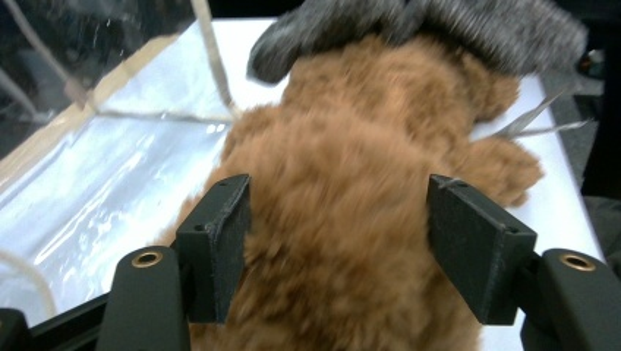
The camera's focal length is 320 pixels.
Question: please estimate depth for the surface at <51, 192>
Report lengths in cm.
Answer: 30.3 cm

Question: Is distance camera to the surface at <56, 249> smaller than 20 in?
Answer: Yes

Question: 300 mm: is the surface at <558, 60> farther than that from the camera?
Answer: No

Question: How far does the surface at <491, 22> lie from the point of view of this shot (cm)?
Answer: 18.1 cm

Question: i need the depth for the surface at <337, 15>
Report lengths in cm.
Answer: 17.1 cm

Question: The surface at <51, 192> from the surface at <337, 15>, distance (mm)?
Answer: 312 mm

